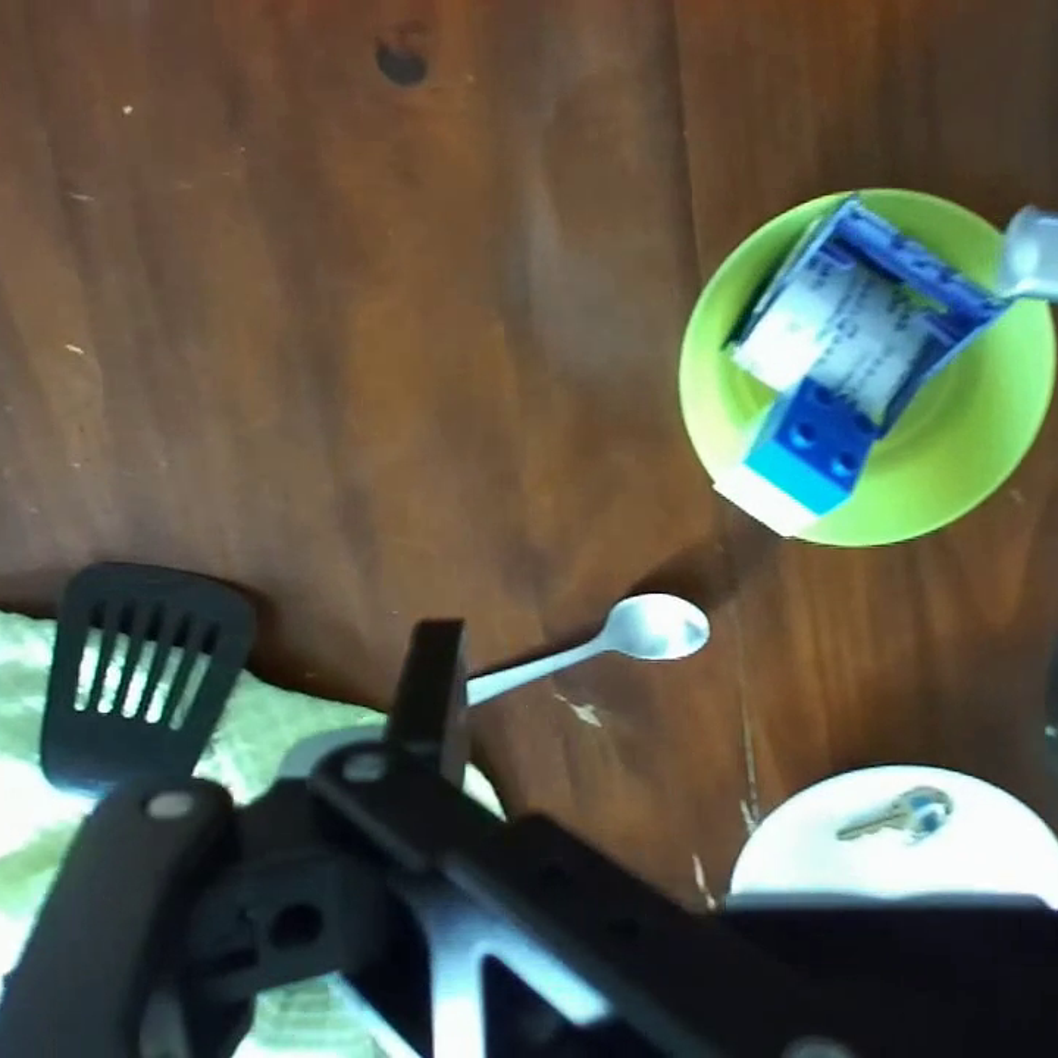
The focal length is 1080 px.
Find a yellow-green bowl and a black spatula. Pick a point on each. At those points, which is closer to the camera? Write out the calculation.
Yellow-green bowl: pixel (952, 450), depth ≈ 38.5 cm
Black spatula: pixel (156, 626), depth ≈ 46.5 cm
Depths: 38.5 < 46.5
Closer: yellow-green bowl
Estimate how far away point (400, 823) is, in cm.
10.5
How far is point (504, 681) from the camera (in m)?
0.463
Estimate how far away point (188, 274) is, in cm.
42.1
